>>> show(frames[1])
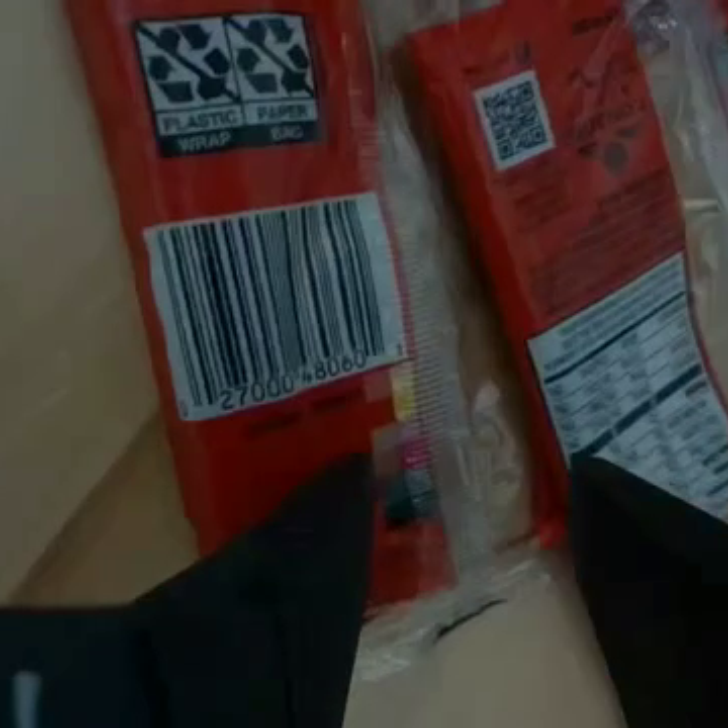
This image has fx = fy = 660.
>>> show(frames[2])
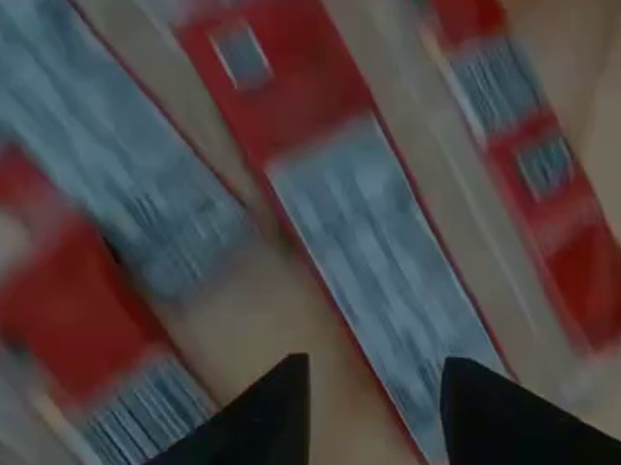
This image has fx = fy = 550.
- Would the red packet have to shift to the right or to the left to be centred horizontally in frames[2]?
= left
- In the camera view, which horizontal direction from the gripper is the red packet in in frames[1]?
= left
